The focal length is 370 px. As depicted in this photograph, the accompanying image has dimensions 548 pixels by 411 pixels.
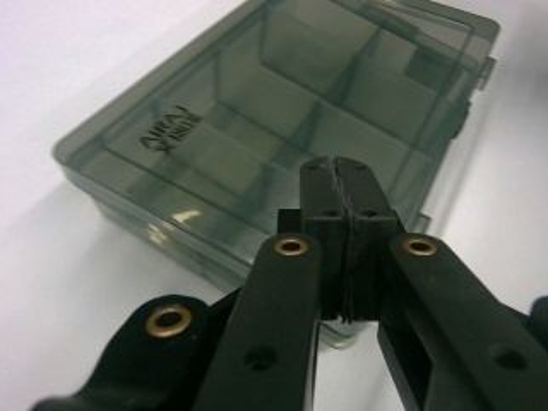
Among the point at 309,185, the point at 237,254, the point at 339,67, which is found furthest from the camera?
the point at 339,67

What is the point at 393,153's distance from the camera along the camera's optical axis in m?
0.177

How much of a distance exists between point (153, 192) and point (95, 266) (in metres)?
0.056

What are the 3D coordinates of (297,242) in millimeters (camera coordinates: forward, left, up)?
(80, -5, -8)

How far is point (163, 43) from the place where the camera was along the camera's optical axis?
0.256 metres

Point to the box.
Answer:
[286, 110]

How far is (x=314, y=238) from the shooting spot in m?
0.080

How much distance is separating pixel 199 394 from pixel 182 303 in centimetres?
2.2

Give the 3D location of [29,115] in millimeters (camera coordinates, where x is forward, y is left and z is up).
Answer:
(214, 132, 49)

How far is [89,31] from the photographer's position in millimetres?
252

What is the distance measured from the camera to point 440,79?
20.8cm

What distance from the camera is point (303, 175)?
0.110 m

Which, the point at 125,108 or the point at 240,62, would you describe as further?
the point at 240,62

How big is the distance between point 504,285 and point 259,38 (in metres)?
0.196

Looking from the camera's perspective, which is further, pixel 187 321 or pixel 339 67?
pixel 339 67

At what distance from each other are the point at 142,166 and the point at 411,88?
148 mm

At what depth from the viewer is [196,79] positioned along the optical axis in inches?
7.56

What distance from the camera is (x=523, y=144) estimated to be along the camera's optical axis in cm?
24.9
